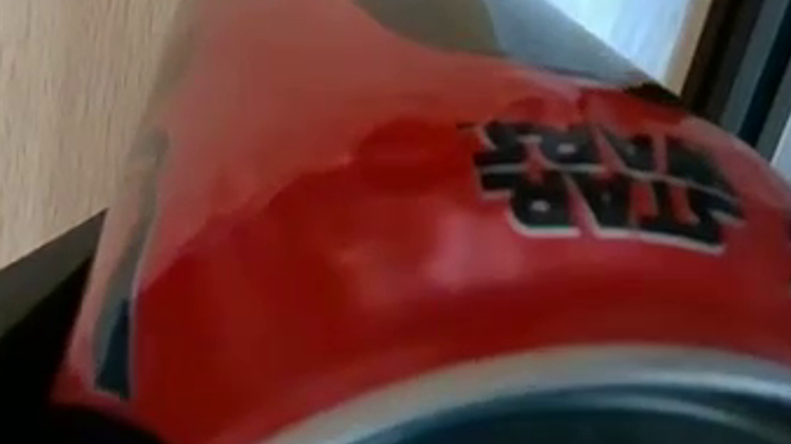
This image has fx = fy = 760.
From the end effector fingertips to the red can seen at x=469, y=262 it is 5.9 cm.
